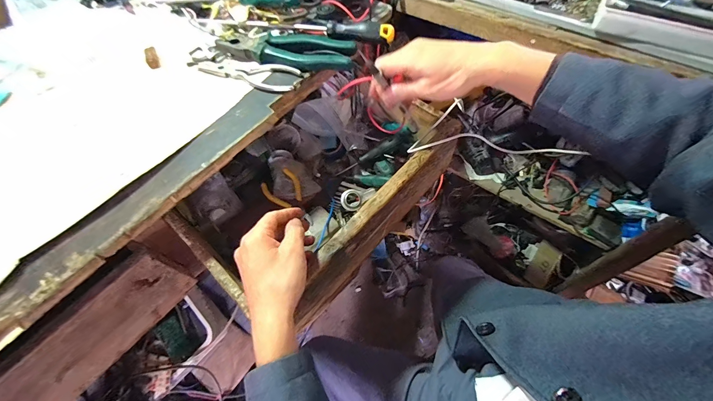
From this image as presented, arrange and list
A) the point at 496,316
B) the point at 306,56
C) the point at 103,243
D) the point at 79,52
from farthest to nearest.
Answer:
the point at 79,52 → the point at 306,56 → the point at 496,316 → the point at 103,243

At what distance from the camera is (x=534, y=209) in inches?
28.26

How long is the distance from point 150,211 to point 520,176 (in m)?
0.75

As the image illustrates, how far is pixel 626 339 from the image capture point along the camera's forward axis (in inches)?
8.48

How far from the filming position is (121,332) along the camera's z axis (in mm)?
441

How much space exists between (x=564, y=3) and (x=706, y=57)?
0.17 metres

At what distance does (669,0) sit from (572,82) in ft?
0.67

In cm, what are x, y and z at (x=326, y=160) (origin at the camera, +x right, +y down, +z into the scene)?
(-5.7, -7.5, 59.1)

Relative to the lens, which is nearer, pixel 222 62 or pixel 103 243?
pixel 103 243

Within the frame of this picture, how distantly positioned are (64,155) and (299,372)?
0.39 meters

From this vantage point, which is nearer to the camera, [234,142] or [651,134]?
[651,134]

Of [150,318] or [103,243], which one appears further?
[150,318]

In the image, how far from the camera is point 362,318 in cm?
110.0

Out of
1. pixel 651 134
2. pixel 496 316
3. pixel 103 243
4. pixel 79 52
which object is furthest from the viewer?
pixel 79 52

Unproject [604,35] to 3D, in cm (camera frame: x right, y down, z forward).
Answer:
(31.4, -21.0, 39.6)

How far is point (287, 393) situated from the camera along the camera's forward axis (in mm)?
282

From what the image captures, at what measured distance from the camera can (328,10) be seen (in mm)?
475

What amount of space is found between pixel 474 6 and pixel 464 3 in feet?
0.06

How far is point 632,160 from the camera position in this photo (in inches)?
12.21

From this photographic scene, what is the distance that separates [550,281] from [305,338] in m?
0.75

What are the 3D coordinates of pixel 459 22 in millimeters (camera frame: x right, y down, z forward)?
(158, -272, 480)

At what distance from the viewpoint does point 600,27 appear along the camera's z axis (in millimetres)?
391

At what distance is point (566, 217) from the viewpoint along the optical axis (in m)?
0.69
